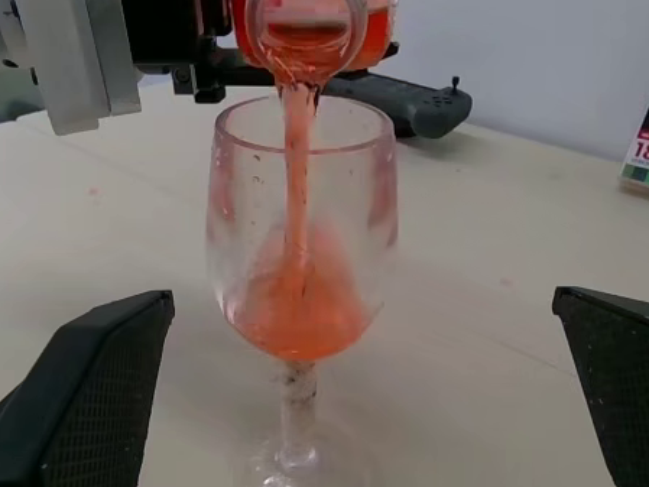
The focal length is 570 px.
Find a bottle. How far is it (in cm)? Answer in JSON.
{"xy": [312, 2], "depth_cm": 17.0}
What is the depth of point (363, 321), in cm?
21.0
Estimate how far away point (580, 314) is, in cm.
9.6
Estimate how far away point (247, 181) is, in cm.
17.3
